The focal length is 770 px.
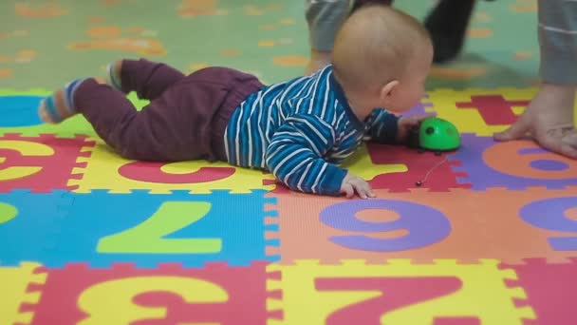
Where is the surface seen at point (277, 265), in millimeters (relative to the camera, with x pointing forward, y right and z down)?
(959, -14, 128)

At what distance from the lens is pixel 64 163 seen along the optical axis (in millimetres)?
1225

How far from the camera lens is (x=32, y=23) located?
1945 mm

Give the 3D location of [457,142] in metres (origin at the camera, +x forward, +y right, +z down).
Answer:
(1.30, 0.28, -0.03)

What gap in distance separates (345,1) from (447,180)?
18.0 inches

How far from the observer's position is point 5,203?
3.60 feet

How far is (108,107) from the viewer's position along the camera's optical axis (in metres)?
1.26

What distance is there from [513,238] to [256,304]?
1.22ft

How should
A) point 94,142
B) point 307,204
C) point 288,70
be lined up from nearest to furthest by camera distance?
point 307,204, point 94,142, point 288,70

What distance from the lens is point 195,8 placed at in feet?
6.86

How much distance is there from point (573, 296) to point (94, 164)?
0.73 metres

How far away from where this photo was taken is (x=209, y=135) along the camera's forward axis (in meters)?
1.21

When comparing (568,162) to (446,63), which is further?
(446,63)

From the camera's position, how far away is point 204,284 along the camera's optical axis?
3.02 feet

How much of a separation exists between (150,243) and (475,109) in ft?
2.44

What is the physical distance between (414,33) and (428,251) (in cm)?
32

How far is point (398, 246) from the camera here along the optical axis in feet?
3.31

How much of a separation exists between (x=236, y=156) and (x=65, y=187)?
26 cm

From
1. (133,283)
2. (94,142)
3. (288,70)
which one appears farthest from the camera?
(288,70)

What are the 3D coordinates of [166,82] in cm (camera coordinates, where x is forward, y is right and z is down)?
(133, -21, -14)

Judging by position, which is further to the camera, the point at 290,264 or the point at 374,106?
the point at 374,106

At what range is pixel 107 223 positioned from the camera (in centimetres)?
105

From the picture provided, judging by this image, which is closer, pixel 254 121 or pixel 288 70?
pixel 254 121
